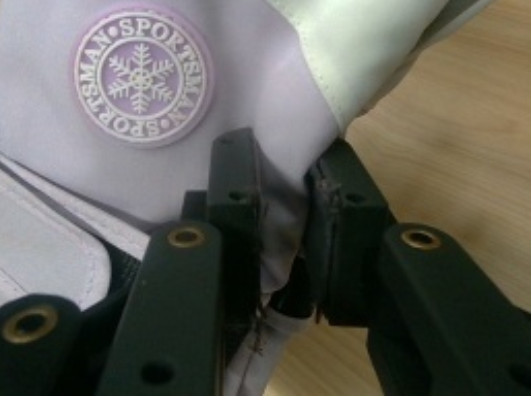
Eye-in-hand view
Across, is the round snowflake badge bigger than 6 centimeters? Format: JSON Answer: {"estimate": false}
Depth estimate for the round snowflake badge, please. I need it in centimetres. Format: JSON Answer: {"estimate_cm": 9.4}
